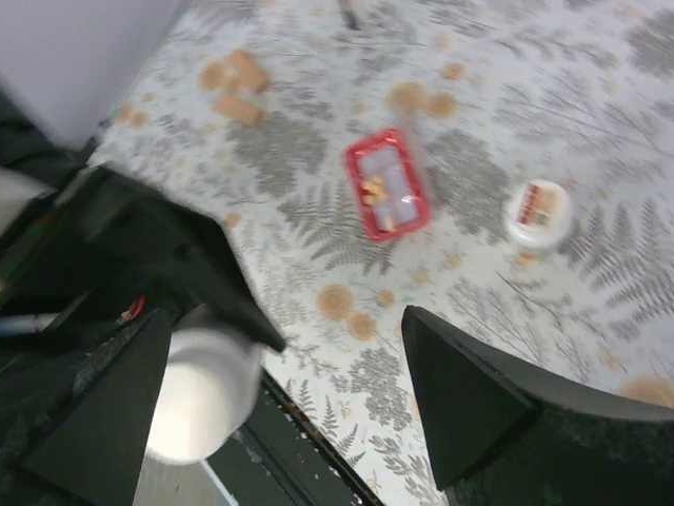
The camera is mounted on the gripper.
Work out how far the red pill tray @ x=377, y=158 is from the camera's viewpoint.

Looks like 50.0 centimeters.

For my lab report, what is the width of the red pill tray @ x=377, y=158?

6.7 centimeters

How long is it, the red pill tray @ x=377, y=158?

It measures roughly 11.4 centimeters.

